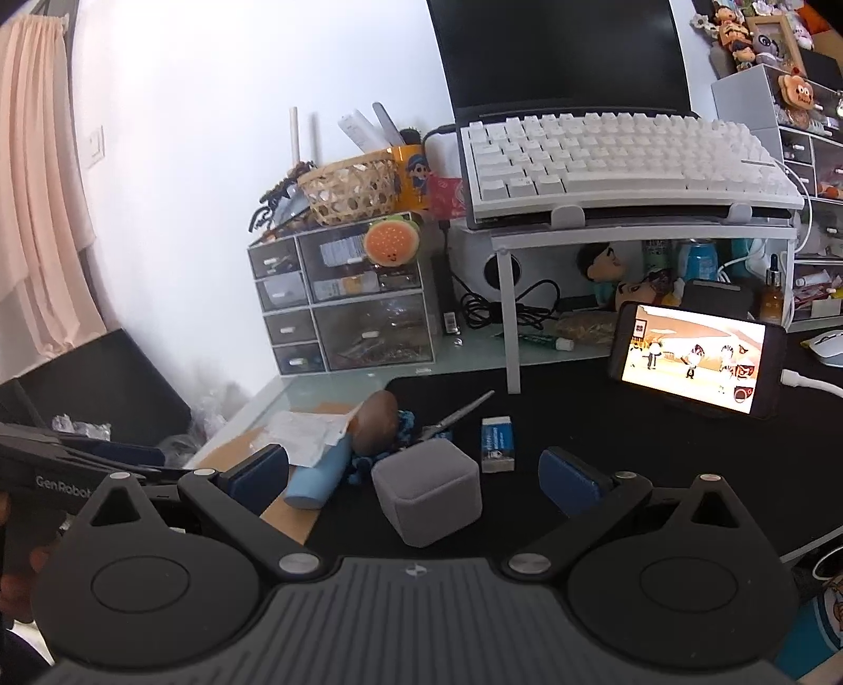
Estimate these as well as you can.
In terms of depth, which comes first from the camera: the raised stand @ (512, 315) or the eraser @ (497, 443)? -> It looks like the eraser is nearer.
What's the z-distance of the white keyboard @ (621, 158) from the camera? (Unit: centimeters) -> The depth is 27.3 centimeters.
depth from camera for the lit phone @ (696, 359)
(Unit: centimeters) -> Somewhere near 26.0 centimeters.
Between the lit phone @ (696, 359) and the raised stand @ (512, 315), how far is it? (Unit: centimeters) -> Just about 16.5 centimeters.
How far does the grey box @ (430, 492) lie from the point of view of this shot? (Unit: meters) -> That's 0.201 meters.
